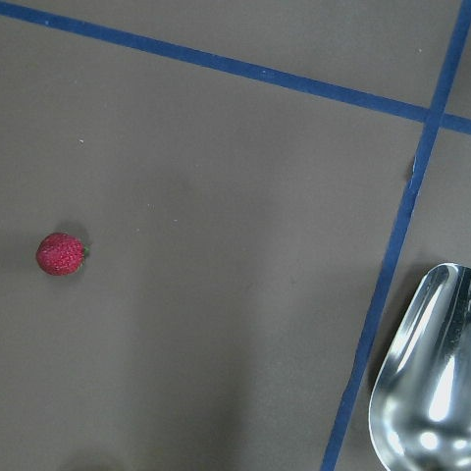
I need the image direction: is the small red strawberry located at [62, 254] up or down from the metal scoop located at [445, 412] in this shot? Answer: Up
Hey, can you tell me if the small red strawberry located at [62, 254] is narrower than 20 millimeters? Answer: No
To get to the metal scoop located at [445, 412] in this view, which way must the small red strawberry located at [62, 254] slide, left or right? Answer: Right
